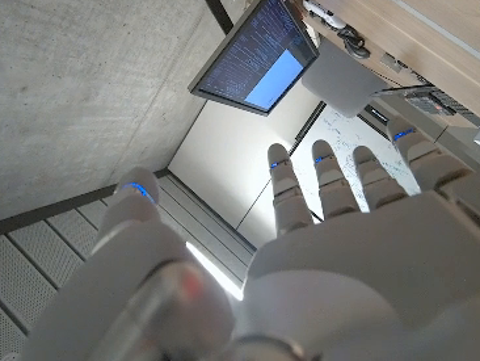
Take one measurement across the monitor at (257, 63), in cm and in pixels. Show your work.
Actual span ≈ 36.3 cm
Opposite edges: (226, 104), (294, 16)
Apparent span = sqrt((294 - 226)^2 + (104 - 16)^2) = 111 px
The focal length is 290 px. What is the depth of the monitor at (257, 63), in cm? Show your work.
Depth = focal length * actual span / apparent span = 290 * 36.3 / 111 = 94.8 cm
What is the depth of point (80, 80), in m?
1.376
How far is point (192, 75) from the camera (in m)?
2.226
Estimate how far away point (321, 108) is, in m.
2.281
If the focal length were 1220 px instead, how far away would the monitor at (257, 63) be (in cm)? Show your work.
Depth = focal length * actual span / apparent span = 1220 * 36.3 / 111 = 399.0 cm
